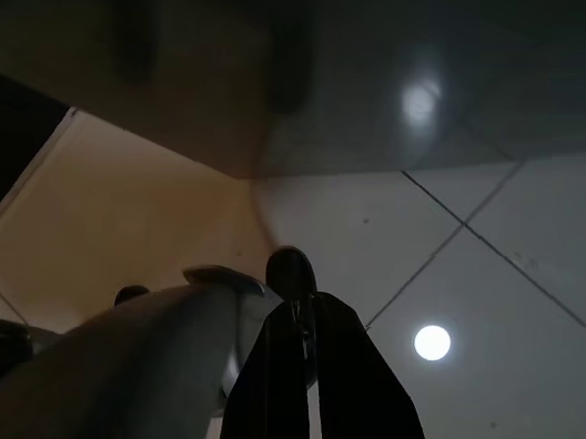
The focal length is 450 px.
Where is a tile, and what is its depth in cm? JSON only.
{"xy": [367, 230], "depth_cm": 60.9}
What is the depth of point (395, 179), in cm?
60.8
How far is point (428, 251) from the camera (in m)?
0.592
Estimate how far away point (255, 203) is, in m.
0.638
